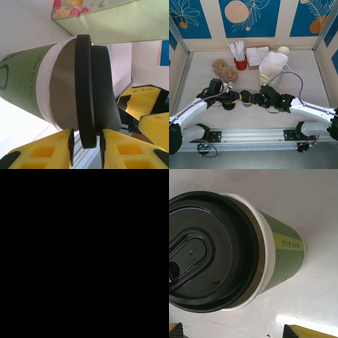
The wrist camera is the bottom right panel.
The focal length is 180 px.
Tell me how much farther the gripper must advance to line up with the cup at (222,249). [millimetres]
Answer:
30
